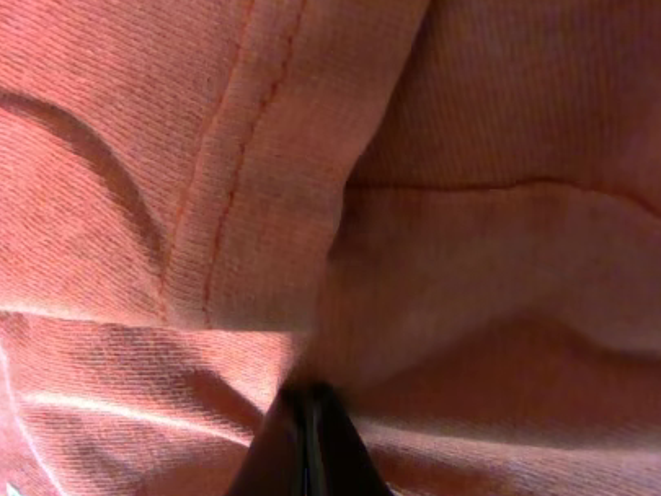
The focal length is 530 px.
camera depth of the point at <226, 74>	7.0 cm
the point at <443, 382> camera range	8.9 cm
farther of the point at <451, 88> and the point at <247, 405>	the point at <247, 405>
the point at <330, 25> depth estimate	6.7 cm
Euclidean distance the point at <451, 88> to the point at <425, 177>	1.3 cm
